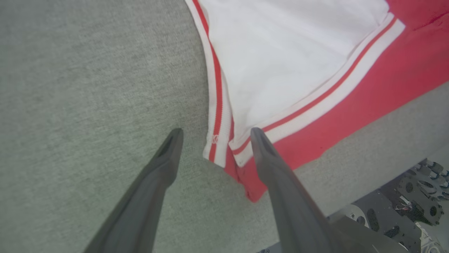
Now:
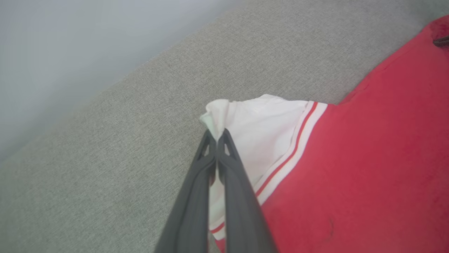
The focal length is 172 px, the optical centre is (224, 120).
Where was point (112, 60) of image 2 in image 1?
out of view
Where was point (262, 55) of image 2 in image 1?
out of view
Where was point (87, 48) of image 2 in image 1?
out of view
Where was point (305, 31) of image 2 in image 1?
out of view
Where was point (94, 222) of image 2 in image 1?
out of view
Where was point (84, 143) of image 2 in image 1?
out of view
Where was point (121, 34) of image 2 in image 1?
out of view
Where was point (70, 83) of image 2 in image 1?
out of view
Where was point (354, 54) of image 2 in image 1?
out of view
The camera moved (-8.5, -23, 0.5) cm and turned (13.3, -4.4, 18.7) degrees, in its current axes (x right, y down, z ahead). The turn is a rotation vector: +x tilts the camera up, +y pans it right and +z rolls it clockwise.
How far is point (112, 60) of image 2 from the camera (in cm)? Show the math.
Same point in image 1: out of view, so can't triangulate
Depth ~ 33.6 cm
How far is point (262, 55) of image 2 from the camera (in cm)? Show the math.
Same point in image 1: out of view, so can't triangulate
Depth ~ 23.2 cm
